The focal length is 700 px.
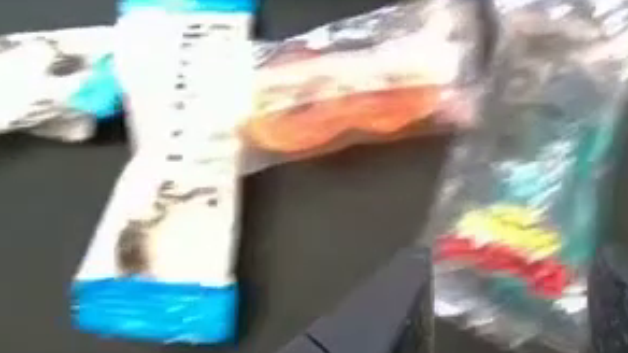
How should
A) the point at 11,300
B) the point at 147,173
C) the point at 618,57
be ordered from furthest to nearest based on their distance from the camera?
1. the point at 11,300
2. the point at 147,173
3. the point at 618,57

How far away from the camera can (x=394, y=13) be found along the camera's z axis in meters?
0.166

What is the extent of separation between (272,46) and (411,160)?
52 mm

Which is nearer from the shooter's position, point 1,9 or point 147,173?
point 147,173

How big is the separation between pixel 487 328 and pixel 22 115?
0.150 meters

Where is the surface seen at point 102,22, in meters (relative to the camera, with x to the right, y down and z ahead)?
(-0.063, -0.047, 0.227)

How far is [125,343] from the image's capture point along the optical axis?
185 millimetres

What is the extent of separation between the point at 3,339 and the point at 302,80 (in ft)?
0.365

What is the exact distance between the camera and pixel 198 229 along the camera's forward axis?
0.168 meters

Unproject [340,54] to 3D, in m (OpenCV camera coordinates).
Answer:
(0.007, -0.029, 0.165)

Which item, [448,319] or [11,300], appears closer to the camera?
[448,319]

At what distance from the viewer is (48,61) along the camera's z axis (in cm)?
21.2

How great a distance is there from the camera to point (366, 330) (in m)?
0.074

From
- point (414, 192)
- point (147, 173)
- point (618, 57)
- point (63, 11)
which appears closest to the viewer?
point (618, 57)

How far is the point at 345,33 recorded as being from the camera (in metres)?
0.170

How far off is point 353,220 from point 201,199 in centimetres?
3.6

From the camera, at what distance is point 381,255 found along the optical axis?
15.5cm

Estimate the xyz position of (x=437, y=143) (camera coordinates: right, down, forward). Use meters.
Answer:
(0.028, -0.007, 0.155)

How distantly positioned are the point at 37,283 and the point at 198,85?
0.244 ft

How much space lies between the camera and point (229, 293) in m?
0.166

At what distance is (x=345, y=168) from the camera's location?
0.544 feet

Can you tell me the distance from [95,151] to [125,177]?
37mm
